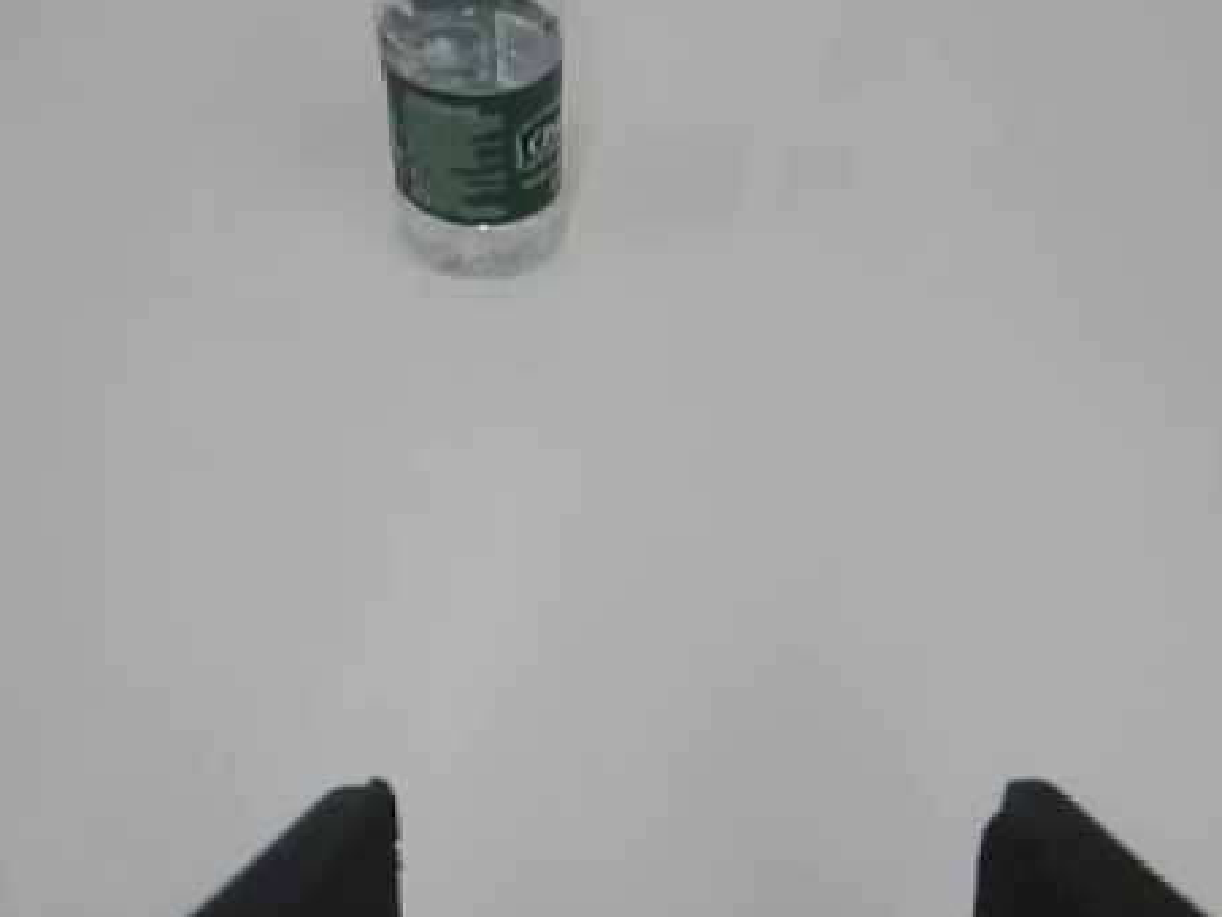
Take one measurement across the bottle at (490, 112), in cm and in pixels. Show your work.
Real size ≈ 5.5 cm
Edge pixels: (390, 114), (560, 111)
Size in pixels = √((560 − 390)² + (114 − 111)²) = 170 px
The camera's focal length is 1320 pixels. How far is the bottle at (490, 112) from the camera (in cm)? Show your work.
Depth = focal length × real size ÷ size in pixels = 1320 × 5.5 ÷ 170 = 42.7 cm
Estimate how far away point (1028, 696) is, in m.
0.404
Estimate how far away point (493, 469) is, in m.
0.435
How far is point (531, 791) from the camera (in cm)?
37.3
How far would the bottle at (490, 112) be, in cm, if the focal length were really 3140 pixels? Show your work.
Depth = focal length × real size ÷ size in pixels = 3140 × 5.5 ÷ 170 = 101.6 cm
